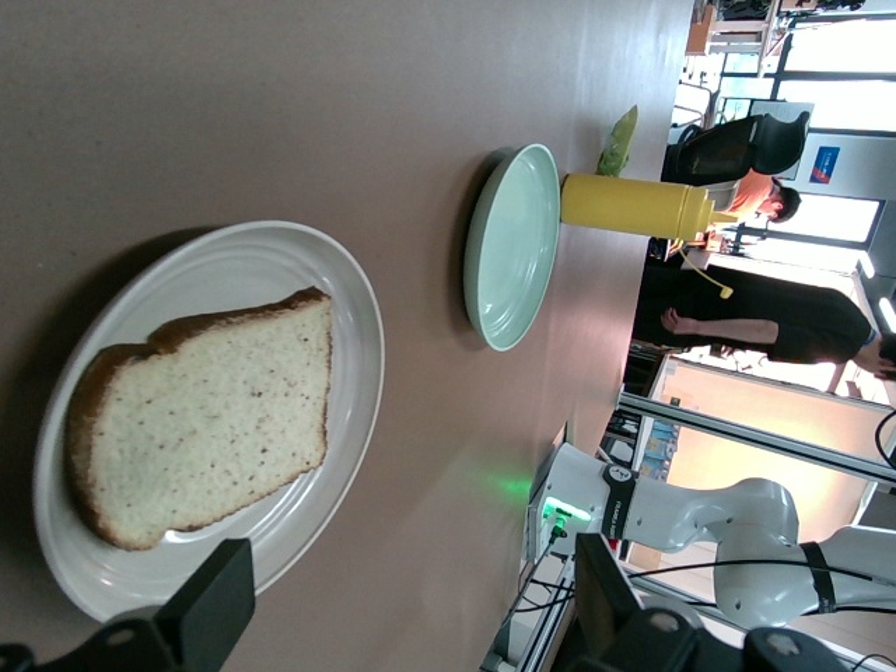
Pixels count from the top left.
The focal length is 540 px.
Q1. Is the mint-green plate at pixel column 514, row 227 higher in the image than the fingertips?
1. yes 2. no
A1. 1

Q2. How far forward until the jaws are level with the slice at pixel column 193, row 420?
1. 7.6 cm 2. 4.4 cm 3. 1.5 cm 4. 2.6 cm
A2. 1

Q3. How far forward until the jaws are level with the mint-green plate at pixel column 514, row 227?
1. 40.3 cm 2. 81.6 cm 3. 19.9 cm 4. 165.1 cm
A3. 1

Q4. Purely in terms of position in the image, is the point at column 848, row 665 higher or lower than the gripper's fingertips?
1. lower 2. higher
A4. 1

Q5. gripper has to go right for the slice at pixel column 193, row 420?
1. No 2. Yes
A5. 1

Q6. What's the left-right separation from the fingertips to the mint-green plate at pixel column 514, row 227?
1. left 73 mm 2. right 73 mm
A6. 2

